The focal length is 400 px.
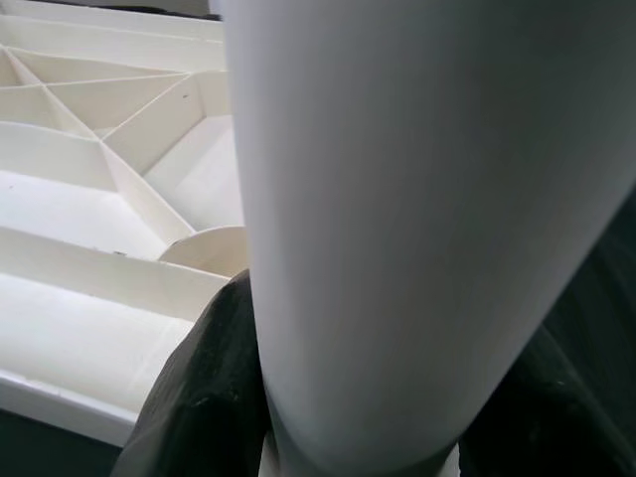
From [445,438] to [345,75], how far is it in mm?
53

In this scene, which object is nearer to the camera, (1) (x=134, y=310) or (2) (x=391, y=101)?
(2) (x=391, y=101)

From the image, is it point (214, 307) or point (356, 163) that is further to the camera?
point (214, 307)

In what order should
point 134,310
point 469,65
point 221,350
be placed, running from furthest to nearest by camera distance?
point 134,310
point 221,350
point 469,65

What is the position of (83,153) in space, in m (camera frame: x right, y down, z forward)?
(-0.112, -0.038, 0.191)

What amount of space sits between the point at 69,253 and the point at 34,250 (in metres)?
0.015

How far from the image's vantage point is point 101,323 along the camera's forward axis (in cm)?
14.3

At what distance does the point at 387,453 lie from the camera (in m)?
0.057

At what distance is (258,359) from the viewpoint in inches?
2.41

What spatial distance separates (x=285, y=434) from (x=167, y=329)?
3.64 inches

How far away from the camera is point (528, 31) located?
0.121ft

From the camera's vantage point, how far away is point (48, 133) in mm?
188

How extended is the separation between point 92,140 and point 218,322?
162mm

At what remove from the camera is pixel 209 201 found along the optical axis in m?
0.198

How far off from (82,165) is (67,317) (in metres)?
0.084

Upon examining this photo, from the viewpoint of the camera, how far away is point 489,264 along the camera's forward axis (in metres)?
0.051

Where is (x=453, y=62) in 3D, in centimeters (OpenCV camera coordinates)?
(1.3, -1.7, 3.9)

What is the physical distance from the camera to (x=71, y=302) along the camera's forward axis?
149mm

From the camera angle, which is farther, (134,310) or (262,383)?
(134,310)

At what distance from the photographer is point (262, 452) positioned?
6.4 centimetres

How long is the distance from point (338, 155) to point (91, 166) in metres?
0.187

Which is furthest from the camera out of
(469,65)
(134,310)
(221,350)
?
(134,310)

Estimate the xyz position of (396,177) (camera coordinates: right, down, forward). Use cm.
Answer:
(0.9, -0.6, 4.5)
